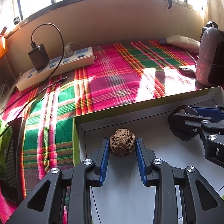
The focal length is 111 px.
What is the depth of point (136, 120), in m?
0.146
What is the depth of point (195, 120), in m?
0.103
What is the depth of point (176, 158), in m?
0.113
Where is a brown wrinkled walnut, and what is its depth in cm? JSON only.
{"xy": [122, 143], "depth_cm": 10.1}
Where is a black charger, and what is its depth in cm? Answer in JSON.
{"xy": [39, 57], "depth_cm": 20.1}
